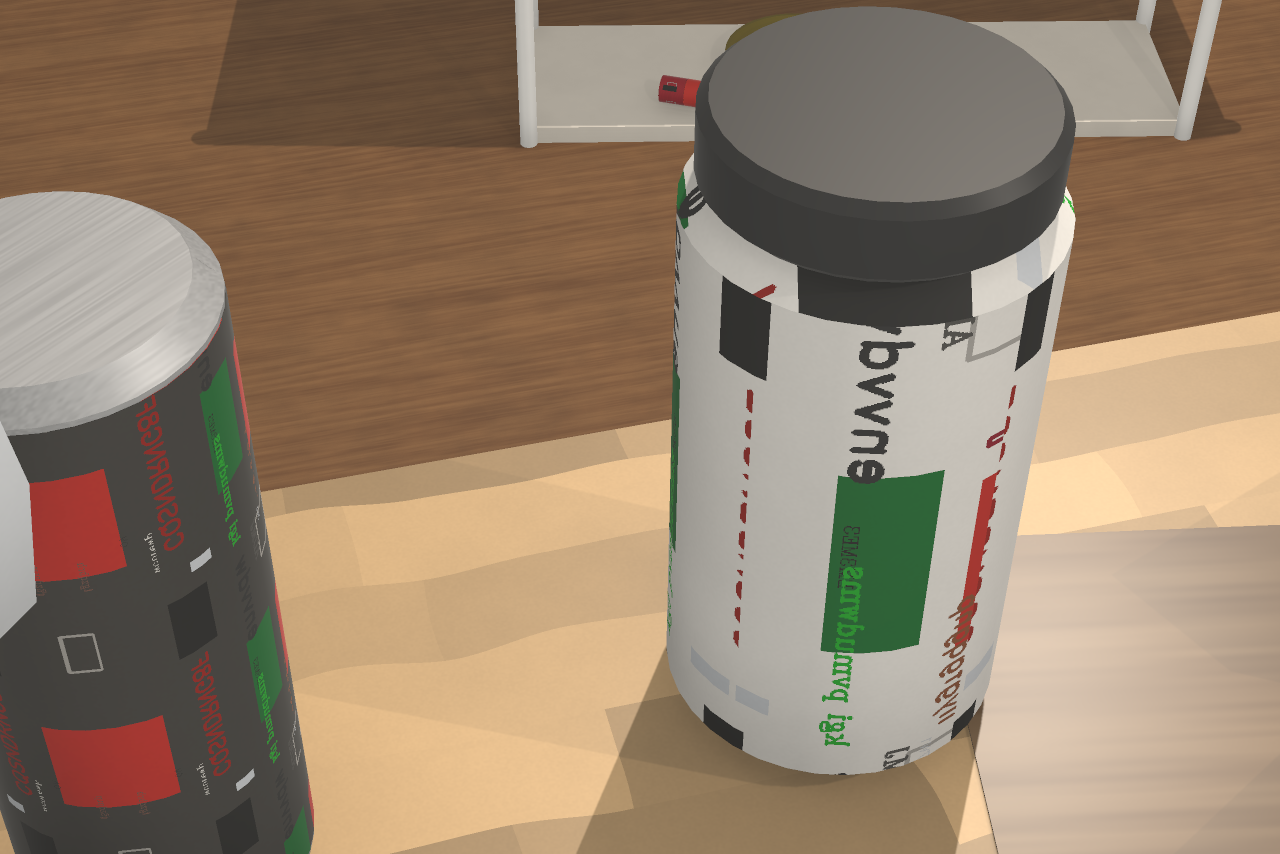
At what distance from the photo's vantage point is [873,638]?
1.161 feet

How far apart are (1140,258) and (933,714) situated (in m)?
1.475

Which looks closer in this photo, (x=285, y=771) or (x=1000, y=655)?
(x=285, y=771)

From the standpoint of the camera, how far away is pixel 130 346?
10.76 inches

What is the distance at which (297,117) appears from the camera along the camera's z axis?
1940mm

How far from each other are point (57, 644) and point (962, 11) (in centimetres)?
190.7

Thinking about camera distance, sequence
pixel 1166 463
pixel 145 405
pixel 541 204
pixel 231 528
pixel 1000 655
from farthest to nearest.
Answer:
pixel 541 204
pixel 1166 463
pixel 1000 655
pixel 231 528
pixel 145 405

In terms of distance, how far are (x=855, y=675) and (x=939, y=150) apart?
0.103 metres

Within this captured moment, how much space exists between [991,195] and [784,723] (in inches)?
4.69

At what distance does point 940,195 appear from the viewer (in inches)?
11.70

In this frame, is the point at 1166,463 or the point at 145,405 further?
the point at 1166,463

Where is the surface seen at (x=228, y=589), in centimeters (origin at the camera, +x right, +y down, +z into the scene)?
(-6.3, 2.5, 30.7)

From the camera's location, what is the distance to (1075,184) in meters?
1.865

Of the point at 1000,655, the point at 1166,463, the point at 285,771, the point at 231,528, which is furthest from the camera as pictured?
the point at 1166,463

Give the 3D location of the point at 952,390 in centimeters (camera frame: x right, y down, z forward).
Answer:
(4.9, -0.6, 31.7)

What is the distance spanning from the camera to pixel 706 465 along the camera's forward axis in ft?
1.132

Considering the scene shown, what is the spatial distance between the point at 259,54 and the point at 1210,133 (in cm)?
94.4

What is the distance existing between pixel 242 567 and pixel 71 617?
1.12 inches

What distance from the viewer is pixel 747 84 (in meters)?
0.319

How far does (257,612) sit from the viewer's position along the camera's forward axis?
0.319m

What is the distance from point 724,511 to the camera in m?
0.347

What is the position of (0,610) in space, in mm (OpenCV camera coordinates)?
(-67, 19, 210)
